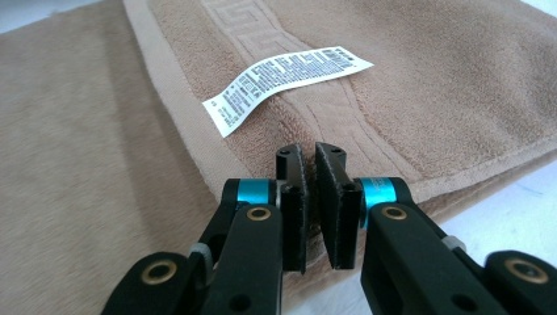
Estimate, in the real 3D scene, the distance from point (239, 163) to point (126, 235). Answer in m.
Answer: ~0.076 m
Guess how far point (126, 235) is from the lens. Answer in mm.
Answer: ~155 mm
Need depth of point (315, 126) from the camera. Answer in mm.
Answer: ~149 mm
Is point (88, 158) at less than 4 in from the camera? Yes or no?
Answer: no
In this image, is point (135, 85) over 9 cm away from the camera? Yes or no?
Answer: yes
